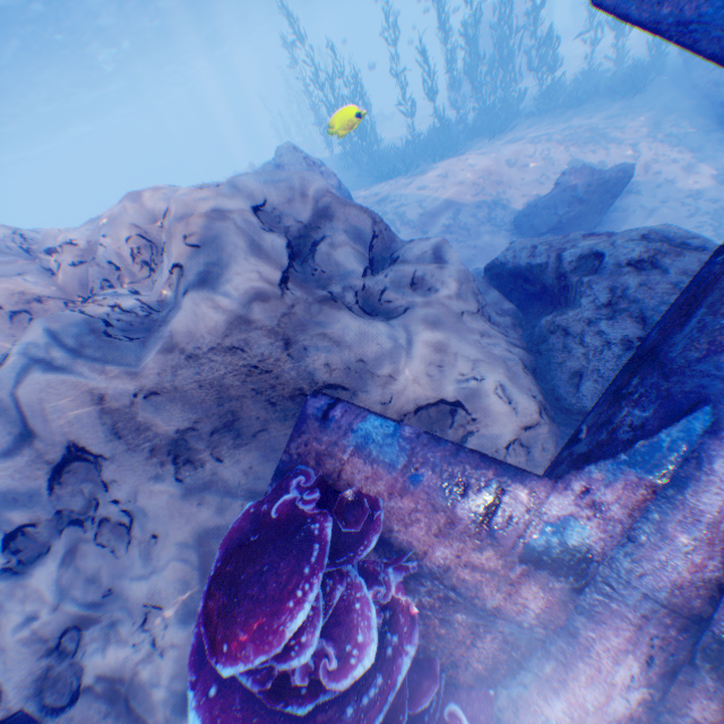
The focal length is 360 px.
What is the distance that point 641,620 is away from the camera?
6.71 feet

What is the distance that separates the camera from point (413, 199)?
11.8 m

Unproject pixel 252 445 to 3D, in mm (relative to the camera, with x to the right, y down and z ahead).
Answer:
(-1293, 985, 4289)

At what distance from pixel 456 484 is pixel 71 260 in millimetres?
6526

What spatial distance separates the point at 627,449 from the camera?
2250 millimetres

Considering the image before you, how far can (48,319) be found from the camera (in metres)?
3.79

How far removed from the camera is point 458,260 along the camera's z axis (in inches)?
199

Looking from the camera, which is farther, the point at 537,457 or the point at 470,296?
the point at 470,296

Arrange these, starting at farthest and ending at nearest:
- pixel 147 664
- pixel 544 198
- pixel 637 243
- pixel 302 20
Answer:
pixel 302 20
pixel 544 198
pixel 637 243
pixel 147 664

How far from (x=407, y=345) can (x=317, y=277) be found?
1.45m

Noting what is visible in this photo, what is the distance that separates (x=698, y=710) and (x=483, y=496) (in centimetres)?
156

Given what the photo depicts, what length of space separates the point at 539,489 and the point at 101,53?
40037 mm

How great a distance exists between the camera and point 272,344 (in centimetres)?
380

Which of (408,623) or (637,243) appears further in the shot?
(637,243)

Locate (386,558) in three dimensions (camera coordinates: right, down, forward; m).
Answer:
(0.18, 1.46, 2.69)

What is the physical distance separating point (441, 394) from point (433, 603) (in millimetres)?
1942

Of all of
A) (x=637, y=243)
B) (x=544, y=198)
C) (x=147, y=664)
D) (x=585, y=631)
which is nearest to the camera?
(x=585, y=631)

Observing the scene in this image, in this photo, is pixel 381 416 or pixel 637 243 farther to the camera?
pixel 637 243

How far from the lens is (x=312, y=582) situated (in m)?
2.11

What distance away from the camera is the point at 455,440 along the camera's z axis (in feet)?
13.0

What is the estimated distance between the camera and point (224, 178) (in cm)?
3444

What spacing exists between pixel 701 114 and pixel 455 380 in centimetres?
1528

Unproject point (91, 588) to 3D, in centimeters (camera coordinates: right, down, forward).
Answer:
(-265, 222, 354)
